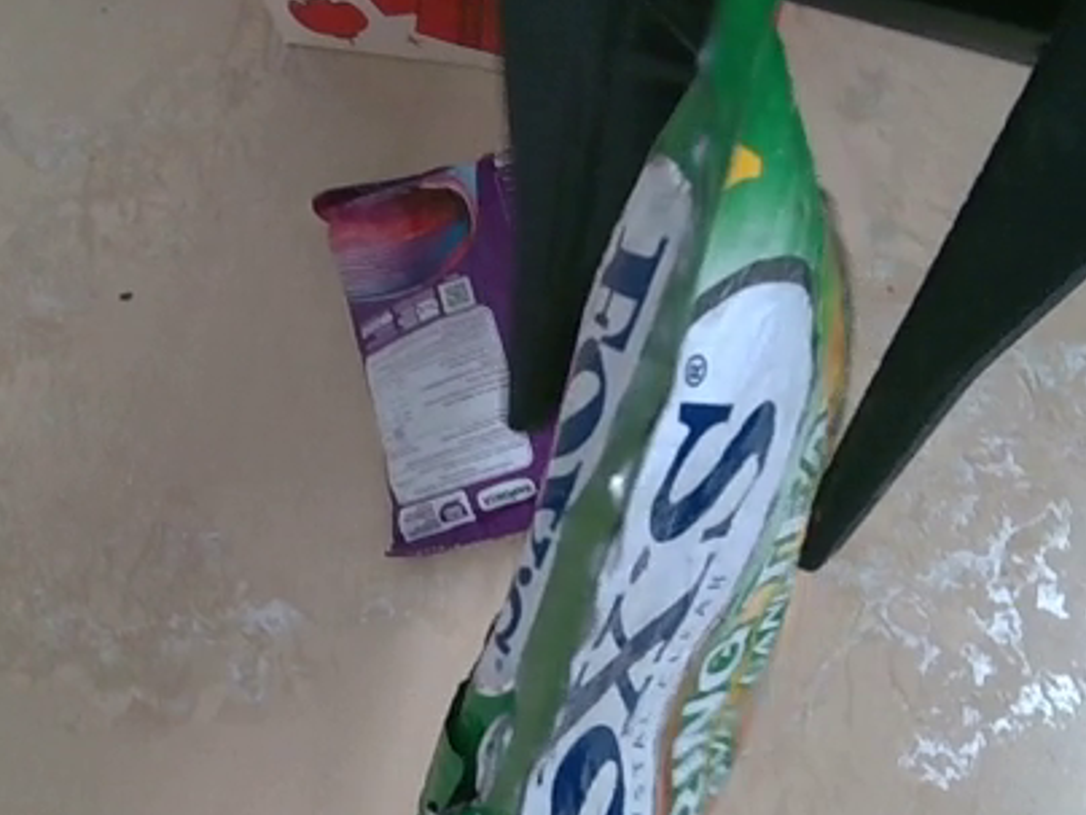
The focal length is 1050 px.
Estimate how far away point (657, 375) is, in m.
0.08
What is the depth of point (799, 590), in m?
0.38
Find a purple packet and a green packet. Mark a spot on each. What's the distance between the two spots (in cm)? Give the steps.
Purple packet: at (420, 243), depth ≈ 40.1 cm
Green packet: at (587, 746), depth ≈ 9.8 cm
Offset across the image ≈ 13.9 cm
Depth offset = 40.1 - 9.8 = 30.3 cm
Straight-line distance = √(offset across the image² + depth offset²) = √(13.9² + 30.3²) = 33.3 cm
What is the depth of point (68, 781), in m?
0.43
